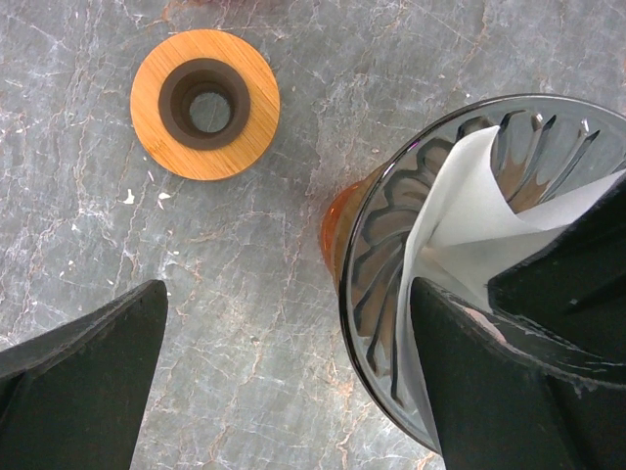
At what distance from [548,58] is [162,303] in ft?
1.073

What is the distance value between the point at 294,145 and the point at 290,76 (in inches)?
1.94

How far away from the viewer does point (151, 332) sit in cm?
12.9

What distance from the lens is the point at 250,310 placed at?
0.315 m

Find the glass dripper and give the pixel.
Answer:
[419, 196]

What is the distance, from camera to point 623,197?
11.7cm

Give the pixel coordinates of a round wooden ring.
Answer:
(206, 103)

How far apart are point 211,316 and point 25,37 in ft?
0.788

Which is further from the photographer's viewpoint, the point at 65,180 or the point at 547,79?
the point at 547,79

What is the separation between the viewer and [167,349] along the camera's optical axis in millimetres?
312

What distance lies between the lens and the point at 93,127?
0.974 ft

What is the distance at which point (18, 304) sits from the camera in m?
0.300

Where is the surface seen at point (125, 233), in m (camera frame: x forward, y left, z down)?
(0.304, 0.138, -0.001)

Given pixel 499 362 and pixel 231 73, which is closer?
pixel 499 362

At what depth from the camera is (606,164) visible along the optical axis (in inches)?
6.02

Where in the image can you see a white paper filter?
[469, 210]

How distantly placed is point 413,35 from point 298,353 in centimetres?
25.0

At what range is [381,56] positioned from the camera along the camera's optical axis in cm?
31.1

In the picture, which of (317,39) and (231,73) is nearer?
(231,73)

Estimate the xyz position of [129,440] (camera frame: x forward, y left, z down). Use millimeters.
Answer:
(112, 50, 56)
